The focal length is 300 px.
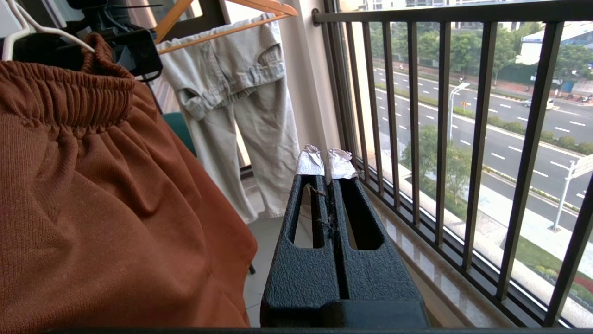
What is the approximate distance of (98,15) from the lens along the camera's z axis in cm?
39.1

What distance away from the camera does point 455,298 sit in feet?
3.24

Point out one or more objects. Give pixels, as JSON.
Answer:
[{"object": "black barred window railing", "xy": [416, 115]}]
